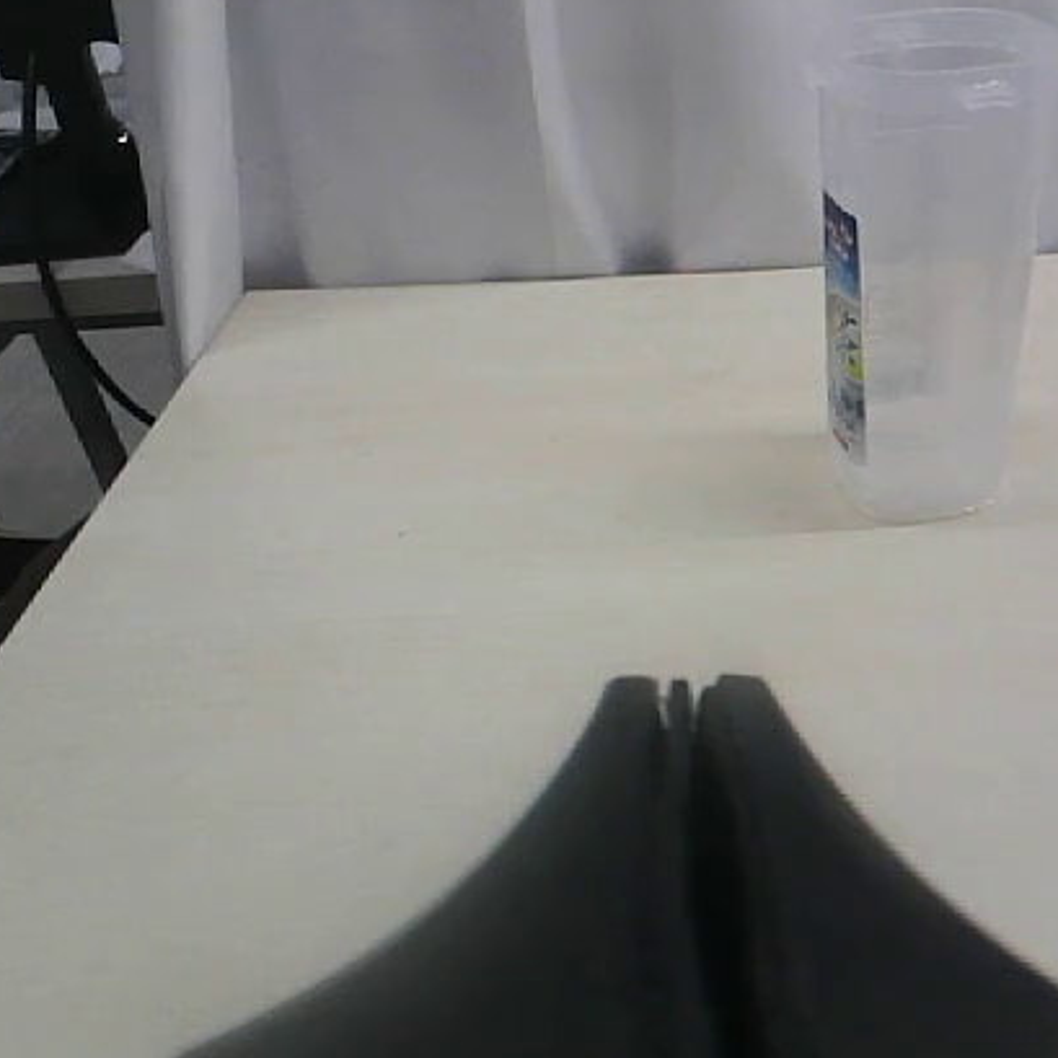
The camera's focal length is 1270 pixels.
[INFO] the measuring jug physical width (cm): 7
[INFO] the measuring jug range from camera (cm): 42
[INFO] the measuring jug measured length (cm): 18
